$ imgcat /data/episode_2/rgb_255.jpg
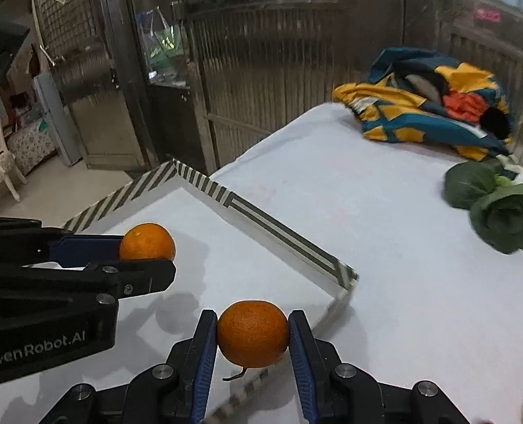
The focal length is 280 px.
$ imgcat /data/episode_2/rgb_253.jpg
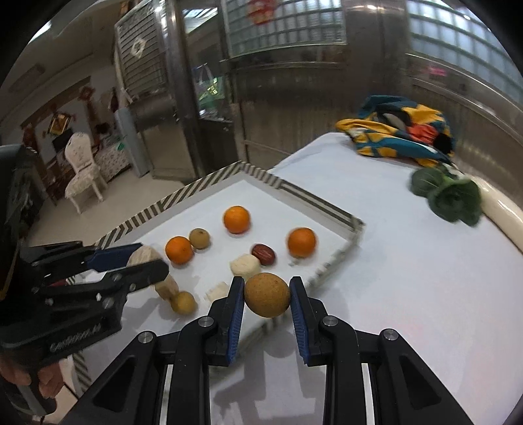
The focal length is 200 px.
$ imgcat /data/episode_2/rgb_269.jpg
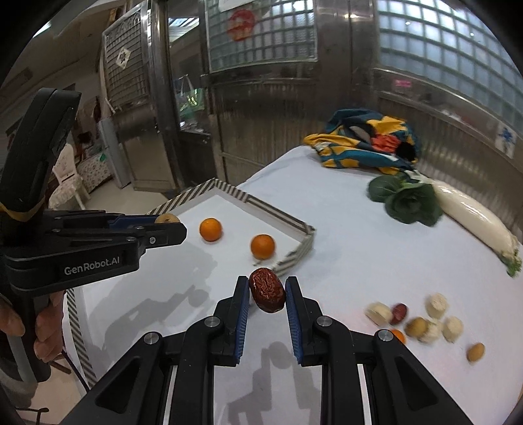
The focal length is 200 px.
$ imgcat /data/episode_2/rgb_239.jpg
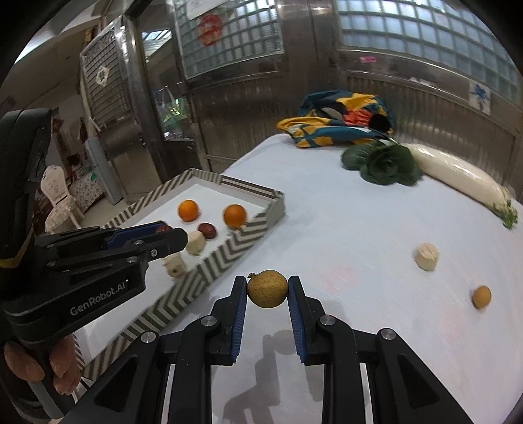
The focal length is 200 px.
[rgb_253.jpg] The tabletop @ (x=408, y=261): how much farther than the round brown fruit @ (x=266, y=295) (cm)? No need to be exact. about 9 centimeters
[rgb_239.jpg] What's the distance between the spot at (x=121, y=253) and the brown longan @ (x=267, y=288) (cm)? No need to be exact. about 8 centimeters
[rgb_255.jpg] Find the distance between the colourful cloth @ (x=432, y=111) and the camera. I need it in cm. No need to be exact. about 33 centimeters
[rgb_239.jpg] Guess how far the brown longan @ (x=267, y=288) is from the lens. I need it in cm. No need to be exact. about 11 centimeters
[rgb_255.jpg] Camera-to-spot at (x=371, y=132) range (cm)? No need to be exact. about 37 centimeters
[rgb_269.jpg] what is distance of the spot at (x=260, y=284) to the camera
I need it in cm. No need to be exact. about 11 centimeters
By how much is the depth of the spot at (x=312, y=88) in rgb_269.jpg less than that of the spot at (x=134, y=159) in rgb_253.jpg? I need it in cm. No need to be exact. 162 centimeters
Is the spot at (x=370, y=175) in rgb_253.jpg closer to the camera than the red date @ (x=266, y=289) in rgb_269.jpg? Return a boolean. false
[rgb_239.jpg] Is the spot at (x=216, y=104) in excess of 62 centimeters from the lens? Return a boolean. true
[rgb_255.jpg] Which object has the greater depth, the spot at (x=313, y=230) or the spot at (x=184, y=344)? the spot at (x=313, y=230)
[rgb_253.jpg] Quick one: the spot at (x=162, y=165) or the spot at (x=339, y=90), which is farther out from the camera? the spot at (x=162, y=165)
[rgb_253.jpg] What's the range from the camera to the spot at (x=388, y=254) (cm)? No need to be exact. about 20 centimeters
